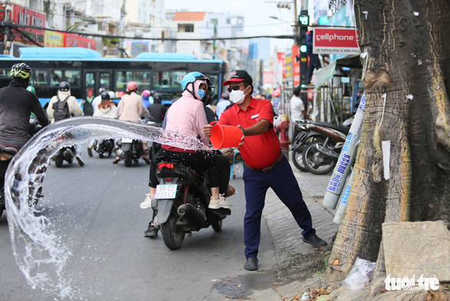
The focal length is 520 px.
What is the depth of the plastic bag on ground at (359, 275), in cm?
403.5
